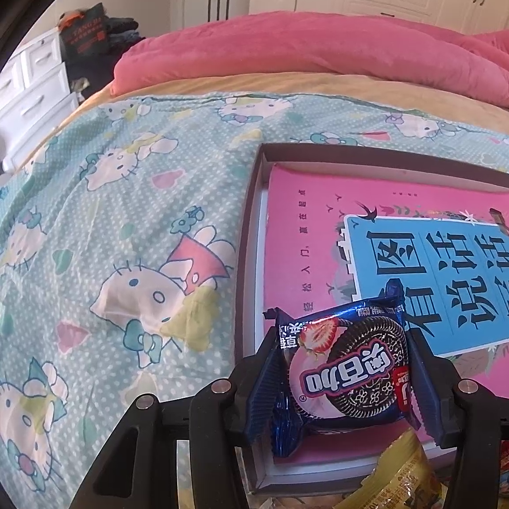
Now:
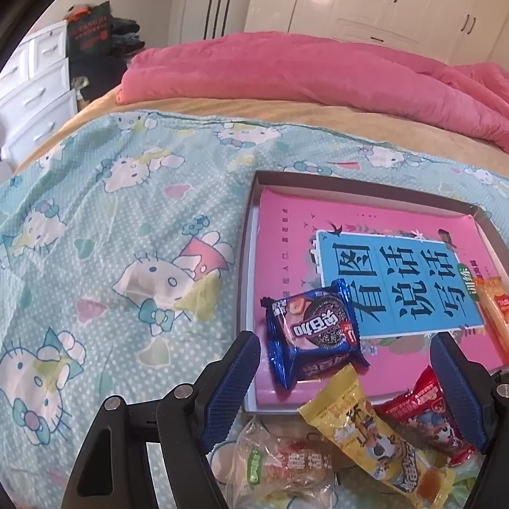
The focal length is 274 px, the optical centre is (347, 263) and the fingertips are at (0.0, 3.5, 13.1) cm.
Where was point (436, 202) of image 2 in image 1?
[483, 175]
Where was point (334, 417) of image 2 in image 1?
out of view
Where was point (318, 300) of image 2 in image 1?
[362, 324]
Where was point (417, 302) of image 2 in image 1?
[477, 305]
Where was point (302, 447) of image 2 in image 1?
out of view
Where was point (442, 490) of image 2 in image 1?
out of view
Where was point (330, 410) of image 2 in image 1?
[380, 498]
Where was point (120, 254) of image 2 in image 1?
[98, 266]
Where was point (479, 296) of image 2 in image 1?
out of view
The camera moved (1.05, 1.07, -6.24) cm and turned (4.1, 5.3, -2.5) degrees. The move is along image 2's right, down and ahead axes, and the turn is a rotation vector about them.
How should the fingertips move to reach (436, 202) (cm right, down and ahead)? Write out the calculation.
Same point in image 1: (483, 175)
Lens distortion: too large to triangulate
Estimated depth ≈ 33.9 cm
Right of the camera ≈ 11.6 cm
Down from the camera ≈ -8.0 cm
Offset = (right, down, depth) − fingertips = (11.6, -8.0, 33.9) − (0.0, 3.5, 13.1) = (11.6, -11.5, 20.8) cm
Between the fingers? no
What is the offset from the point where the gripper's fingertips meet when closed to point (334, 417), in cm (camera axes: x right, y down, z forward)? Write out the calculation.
Same point in image 1: out of view, so can't triangulate
Estimated depth ≈ 12.0 cm
Right of the camera ≈ -0.6 cm
Down from the camera ≈ 7.6 cm
Offset = (right, down, depth) − fingertips = (-0.6, 7.6, 12.0) − (0.0, 3.5, 13.1) = (-0.6, 4.1, -1.1) cm
Between the fingers? no
